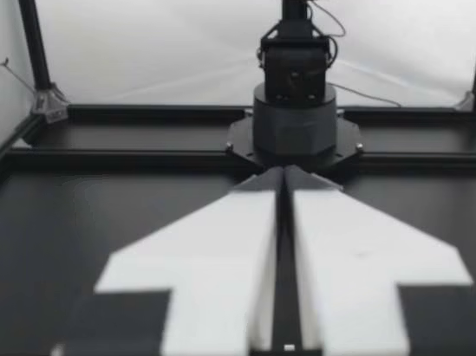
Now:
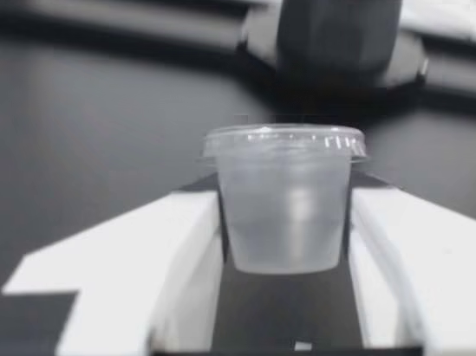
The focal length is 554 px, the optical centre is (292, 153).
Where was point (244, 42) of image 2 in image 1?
[231, 146]
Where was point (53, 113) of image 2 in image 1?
[112, 225]
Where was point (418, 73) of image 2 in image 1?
[357, 146]
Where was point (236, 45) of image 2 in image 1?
[225, 149]
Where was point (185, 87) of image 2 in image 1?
[195, 189]
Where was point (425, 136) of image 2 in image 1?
[365, 195]
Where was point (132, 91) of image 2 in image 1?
[160, 198]
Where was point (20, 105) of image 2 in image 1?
[89, 223]
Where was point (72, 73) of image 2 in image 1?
[116, 192]
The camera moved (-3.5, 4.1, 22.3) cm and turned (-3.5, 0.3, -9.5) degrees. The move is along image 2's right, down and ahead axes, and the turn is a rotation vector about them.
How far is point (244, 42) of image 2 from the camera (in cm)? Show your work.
In image 1: (231, 146)
Lens distortion: small
With the camera's turn undone = (231, 146) rotated by (3.5, -0.3, 9.5) degrees = (233, 102)
Disparity in y = 102 - 42 = 60 px
Pixels from centre = 102 - 153 = -51 px
Depth = (focal length * move down - pixels from centre * move ahead) / disparity = (554 * 4.1 - (-51) * 22.3) / 60 = (2271.4 - (-1137.3)) / 60 = 3408.7 / 60 = 56.8 cm
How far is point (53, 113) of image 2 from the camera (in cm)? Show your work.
In image 1: (112, 225)
Lens distortion: small
With the camera's turn undone = (112, 225) rotated by (3.5, -0.3, 9.5) degrees = (103, 160)
Disparity in x = 103 - 53 = 50 px
Pixels from centre = 103 - 292 = -189 px
Depth = (focal length * move right - pixels from centre * move ahead) / disparity = (554 * (-3.5) - (-189) * 22.3) / 50 = (-1939 - (-4214.7)) / 50 = 2275.7 / 50 = 45.5 cm
